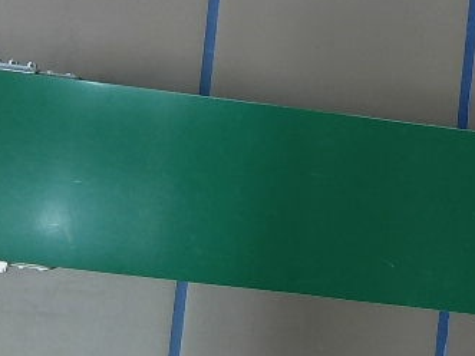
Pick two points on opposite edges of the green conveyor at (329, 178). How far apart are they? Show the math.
True size ≈ 14.5 cm
Edges: (315, 293), (337, 115)
Size in pixels = √((337 − 315)² + (293 − 115)²) = 179 px
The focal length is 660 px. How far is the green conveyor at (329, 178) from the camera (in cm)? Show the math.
Depth = focal length × true size / size in pixels = 660 × 14.5 / 179 = 53.5 cm
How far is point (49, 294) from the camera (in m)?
0.590
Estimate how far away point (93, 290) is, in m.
0.593
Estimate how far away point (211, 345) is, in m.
0.596
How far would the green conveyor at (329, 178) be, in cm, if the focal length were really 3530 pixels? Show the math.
Depth = focal length × true size / size in pixels = 3530 × 14.5 / 179 = 285.9 cm
